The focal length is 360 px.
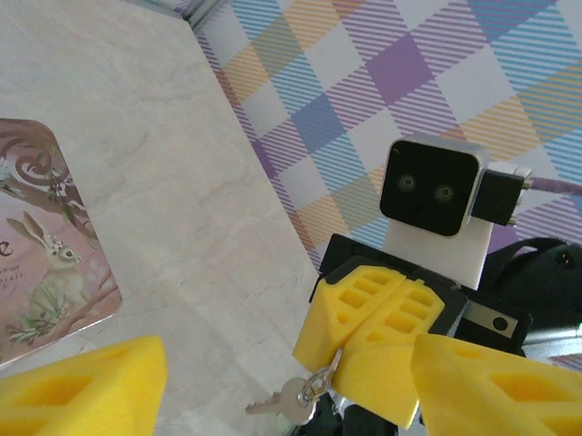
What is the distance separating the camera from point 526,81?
539 mm

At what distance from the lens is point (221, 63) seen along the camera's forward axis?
782 mm

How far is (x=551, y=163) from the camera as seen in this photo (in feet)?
1.802

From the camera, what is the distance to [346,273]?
0.504ft

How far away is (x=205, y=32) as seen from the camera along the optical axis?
782 mm

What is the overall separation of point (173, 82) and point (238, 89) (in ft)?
0.653

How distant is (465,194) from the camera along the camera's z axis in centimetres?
16.3

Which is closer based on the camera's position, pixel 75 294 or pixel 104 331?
pixel 75 294

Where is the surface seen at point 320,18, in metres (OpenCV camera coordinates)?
(0.065, -0.375, 0.662)

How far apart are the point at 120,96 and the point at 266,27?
14.16 inches

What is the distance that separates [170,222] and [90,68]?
236 millimetres

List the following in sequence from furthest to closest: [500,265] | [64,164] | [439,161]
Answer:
[64,164] > [500,265] > [439,161]

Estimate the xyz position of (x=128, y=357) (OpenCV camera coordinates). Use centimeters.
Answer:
(-3.4, 3.0, 7.6)

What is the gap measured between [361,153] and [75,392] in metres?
0.661

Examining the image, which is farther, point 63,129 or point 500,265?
point 63,129

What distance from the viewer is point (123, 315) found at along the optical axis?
0.377m

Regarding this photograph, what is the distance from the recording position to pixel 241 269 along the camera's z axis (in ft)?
1.796
